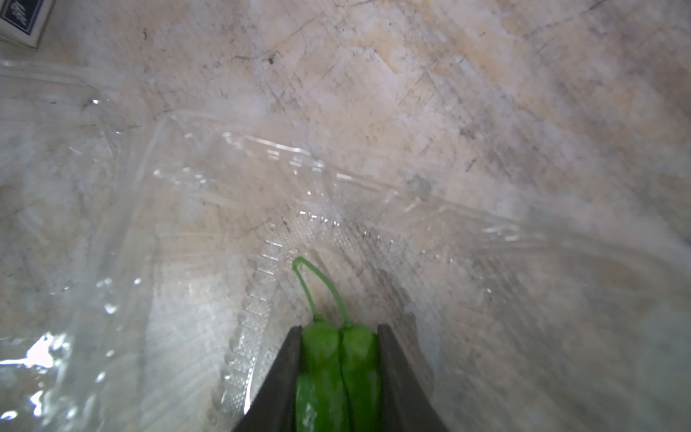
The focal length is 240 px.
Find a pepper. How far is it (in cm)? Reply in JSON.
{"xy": [358, 348], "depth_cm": 8.2}
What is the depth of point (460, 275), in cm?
10.3
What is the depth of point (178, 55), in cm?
12.2
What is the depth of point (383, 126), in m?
0.112
